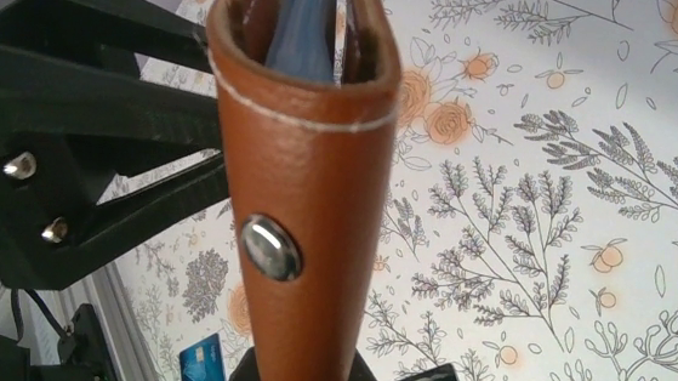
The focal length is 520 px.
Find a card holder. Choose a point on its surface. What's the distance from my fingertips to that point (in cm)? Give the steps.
Where the fingertips would meet: at (308, 371), depth ~ 9.5 cm
Card holder: at (308, 130), depth ~ 3.8 cm
Forward = object depth - fingertip depth = 3.8 - 9.5 = -5.7 cm
Right of the fingertips ~ -0.1 cm
Down from the fingertips ~ -3.8 cm
Total distance = sqrt(forward**2 + right**2 + down**2) = sqrt((-5.7)**2 + (-0.1)**2 + (-3.8)**2) = 6.9 cm
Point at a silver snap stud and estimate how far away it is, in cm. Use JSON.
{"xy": [268, 245], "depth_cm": 4.5}
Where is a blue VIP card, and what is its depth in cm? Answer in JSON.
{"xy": [200, 360], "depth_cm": 42.4}
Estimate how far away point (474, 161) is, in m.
0.303
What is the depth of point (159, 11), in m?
0.154
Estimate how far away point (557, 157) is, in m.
0.272
